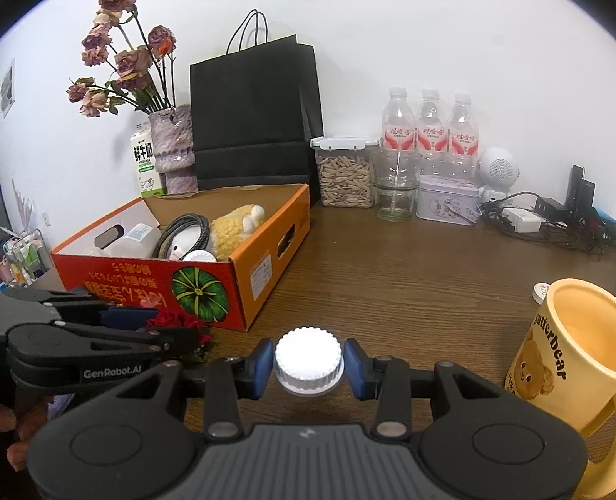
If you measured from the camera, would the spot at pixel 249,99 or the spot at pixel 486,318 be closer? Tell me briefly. The spot at pixel 486,318, it seems.
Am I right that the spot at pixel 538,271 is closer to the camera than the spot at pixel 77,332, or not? No
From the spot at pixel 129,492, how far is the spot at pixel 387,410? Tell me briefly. Around 6.1 cm.
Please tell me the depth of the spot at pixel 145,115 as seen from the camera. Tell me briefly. It's about 63.9 cm away.
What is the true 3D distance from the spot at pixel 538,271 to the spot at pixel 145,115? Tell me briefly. Looks like 97.6 cm.
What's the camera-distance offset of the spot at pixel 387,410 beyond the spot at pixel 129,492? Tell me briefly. by 3.3 cm
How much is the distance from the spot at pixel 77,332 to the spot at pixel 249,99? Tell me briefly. ~49.0 cm
